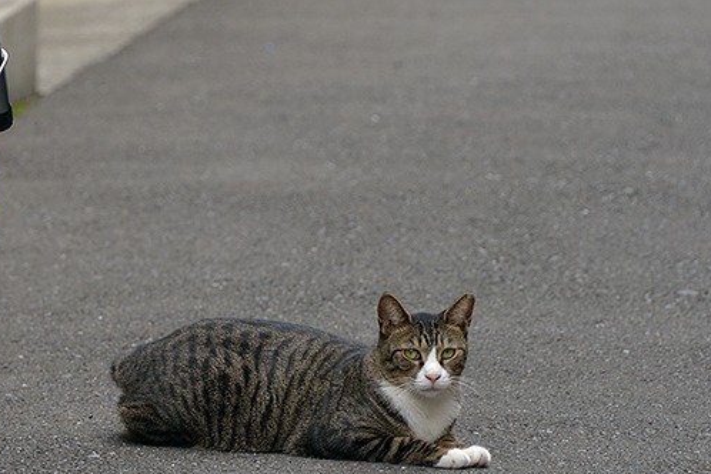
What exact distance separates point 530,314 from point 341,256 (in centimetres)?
170

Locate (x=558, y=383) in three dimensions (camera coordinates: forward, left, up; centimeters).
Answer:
(1108, -65, -47)

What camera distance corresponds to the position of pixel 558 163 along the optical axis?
1730 centimetres

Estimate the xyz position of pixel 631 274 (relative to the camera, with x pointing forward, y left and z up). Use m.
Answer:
(13.70, -1.09, -0.15)

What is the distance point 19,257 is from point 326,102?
6.17m

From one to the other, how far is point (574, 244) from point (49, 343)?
3.26 metres

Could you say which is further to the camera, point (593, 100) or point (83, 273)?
point (593, 100)

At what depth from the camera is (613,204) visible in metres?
15.8

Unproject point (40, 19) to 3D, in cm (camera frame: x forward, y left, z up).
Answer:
(2467, 225, 155)

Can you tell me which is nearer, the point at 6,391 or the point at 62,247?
the point at 6,391

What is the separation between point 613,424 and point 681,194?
238 inches

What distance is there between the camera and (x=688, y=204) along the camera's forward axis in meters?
15.8

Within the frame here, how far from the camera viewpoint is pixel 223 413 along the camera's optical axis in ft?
32.6

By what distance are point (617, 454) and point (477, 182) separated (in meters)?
7.08

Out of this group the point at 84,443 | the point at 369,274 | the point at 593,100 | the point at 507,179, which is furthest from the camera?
the point at 593,100

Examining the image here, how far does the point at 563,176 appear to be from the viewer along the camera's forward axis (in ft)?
55.2

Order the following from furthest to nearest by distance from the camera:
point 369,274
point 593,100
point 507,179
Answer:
point 593,100, point 507,179, point 369,274

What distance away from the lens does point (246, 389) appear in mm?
9996

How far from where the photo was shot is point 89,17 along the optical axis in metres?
25.2

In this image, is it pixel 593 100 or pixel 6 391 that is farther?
pixel 593 100

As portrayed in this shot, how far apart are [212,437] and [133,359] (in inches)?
17.2

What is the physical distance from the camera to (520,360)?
457 inches

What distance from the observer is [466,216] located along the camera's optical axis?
15464mm
